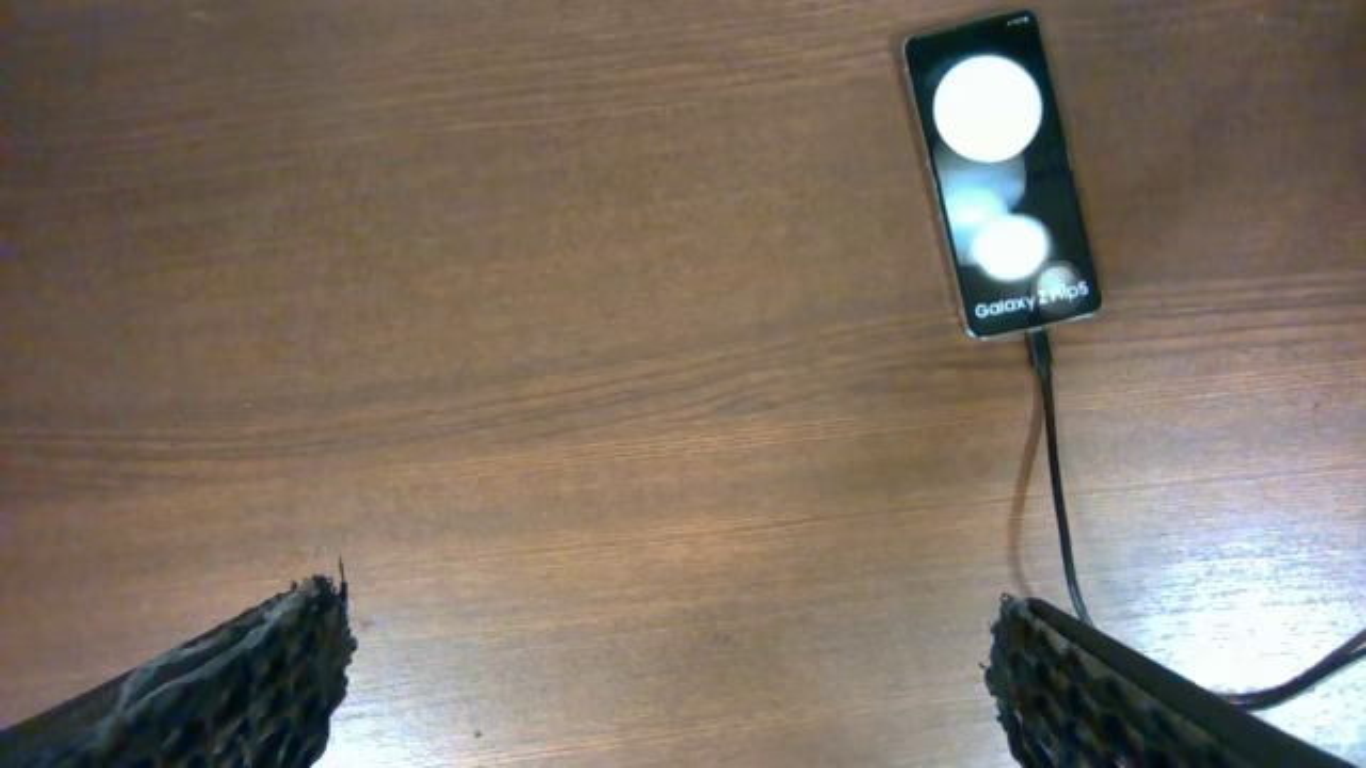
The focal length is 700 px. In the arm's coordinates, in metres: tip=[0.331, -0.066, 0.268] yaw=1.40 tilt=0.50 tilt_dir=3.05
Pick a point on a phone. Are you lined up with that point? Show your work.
Phone: pixel (974, 62)
Spot straight below the gripper: (704, 470)
Gap right in the picture ≈ 0.143 m
Gap up in the picture ≈ 0.220 m
Picture right, in the arm's axes = (cos(yaw), sin(yaw)) = (cos(1.40), sin(1.40)) = (0.170, 0.985)
Picture up, in the arm's axes = (-sin(yaw), cos(yaw)) = (-0.985, 0.170)
Move = gap right · picture right + gap up · picture up = 0.143 · (0.170, 0.985) + 0.220 · (-0.985, 0.170) = (-0.192, 0.178) m
New position = tip + move = (0.331, -0.066) + (-0.192, 0.178) = (0.139, 0.112) m
Distance to move = √((-0.192)² + 0.178²) = 0.262 m
Lined up (within 0.02 m)? 0.262 ≥ 0.02, so no
